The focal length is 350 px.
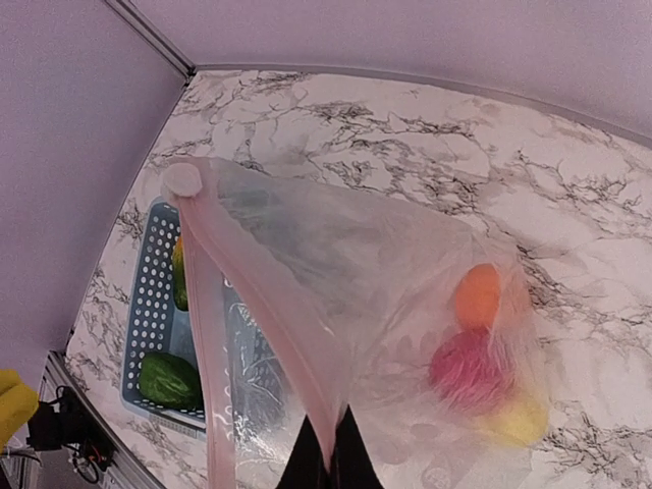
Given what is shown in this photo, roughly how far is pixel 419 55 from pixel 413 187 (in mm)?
199

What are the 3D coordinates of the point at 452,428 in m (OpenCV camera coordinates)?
(0.133, 0.183, 0.294)

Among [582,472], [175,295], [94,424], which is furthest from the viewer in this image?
[94,424]

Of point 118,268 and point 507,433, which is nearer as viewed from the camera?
point 507,433

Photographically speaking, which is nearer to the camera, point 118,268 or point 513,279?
point 513,279

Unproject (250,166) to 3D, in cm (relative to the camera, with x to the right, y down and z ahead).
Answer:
(-10.3, -11.4, 52.2)

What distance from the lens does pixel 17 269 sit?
1.679ft

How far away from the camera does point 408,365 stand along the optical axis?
12.72 inches

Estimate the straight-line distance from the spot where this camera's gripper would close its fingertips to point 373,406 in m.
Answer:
0.262

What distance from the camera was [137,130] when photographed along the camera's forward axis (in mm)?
675

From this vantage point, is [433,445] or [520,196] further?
[520,196]

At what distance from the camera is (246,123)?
21.90 inches

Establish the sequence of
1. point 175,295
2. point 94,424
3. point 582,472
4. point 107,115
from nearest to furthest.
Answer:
point 582,472, point 175,295, point 94,424, point 107,115

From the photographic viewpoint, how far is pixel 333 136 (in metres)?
0.479

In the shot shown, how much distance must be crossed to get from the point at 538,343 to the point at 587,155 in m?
0.236

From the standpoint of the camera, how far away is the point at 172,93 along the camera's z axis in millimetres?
714

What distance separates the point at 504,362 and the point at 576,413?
0.377ft

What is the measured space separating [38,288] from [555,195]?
0.888 meters

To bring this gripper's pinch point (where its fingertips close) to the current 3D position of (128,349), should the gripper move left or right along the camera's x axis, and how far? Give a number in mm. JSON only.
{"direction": "left", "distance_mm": 253}

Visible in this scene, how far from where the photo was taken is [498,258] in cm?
33.9

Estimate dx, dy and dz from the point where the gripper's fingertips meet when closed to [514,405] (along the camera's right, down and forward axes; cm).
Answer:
(18.2, 10.1, 17.3)

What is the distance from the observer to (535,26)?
28.9 cm

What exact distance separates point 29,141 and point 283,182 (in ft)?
1.633

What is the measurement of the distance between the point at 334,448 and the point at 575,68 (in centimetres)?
45.9

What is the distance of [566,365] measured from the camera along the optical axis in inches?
11.27

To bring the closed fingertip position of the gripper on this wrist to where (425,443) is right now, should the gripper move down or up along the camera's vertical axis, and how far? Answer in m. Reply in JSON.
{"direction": "down", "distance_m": 0.150}

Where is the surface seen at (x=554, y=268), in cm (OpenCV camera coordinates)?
(25.6, 2.9, 32.0)
